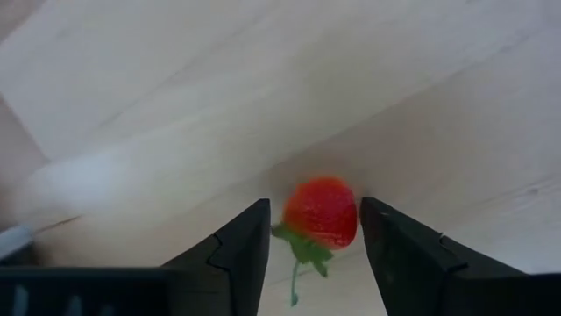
Of the two, the point at (251, 255) and the point at (42, 104), which one is farther back?
=> the point at (42, 104)
How long would a straight line from the point at (381, 205) to the point at (251, 255) be?
=> 45 mm
Is the point at (246, 155) less than 220 mm away from where the picture was taken? Reply YES or NO.
=> YES
What's the depth to the point at (381, 205)?
=> 93 mm
